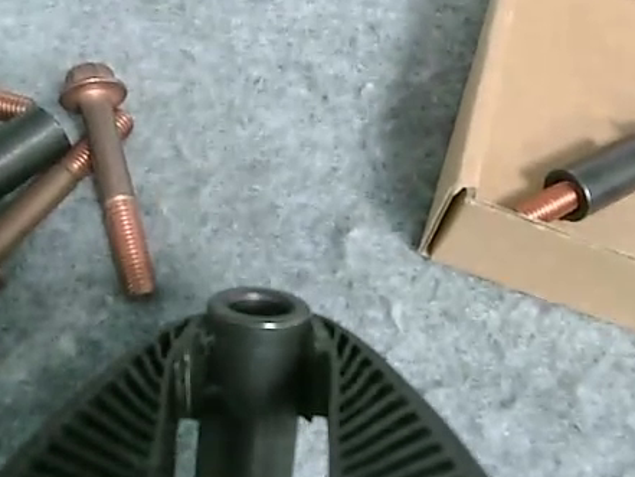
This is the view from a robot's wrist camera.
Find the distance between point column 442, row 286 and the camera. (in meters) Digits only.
0.197

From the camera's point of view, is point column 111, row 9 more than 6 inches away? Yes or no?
Yes

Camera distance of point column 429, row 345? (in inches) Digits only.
7.4

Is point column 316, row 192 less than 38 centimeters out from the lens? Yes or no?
Yes

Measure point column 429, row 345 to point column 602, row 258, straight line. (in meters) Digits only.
0.051

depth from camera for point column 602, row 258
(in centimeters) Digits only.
17.3

